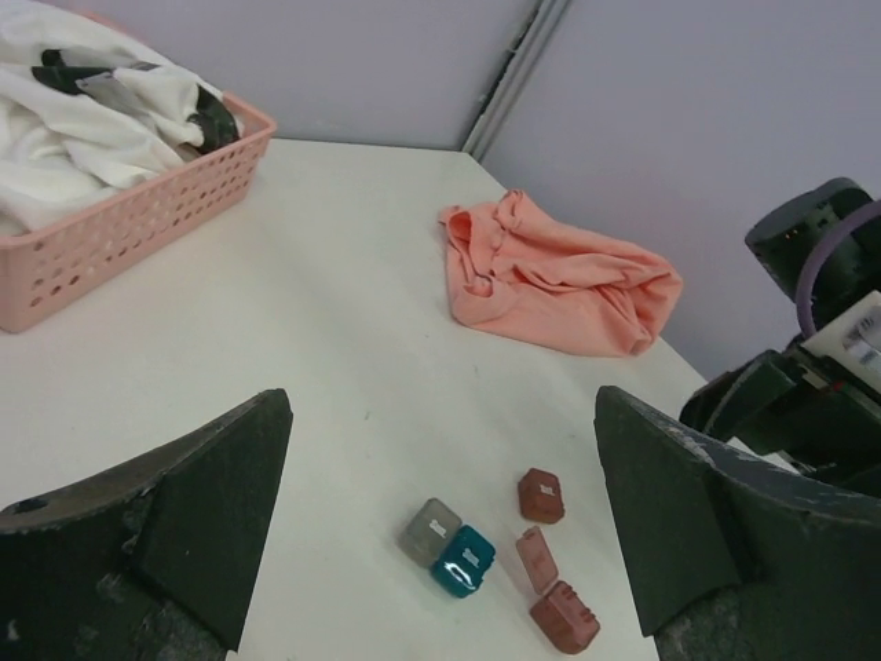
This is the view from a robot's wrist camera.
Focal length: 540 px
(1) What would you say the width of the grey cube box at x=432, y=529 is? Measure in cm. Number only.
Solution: 2.7
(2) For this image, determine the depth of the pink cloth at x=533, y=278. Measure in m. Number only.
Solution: 0.633
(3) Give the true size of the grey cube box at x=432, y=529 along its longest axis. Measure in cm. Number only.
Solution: 4.0
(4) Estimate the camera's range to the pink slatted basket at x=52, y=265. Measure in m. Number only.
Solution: 0.322
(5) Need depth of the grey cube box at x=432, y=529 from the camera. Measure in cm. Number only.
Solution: 34.7
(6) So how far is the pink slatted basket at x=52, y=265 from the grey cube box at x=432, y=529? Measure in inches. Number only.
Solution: 11.3
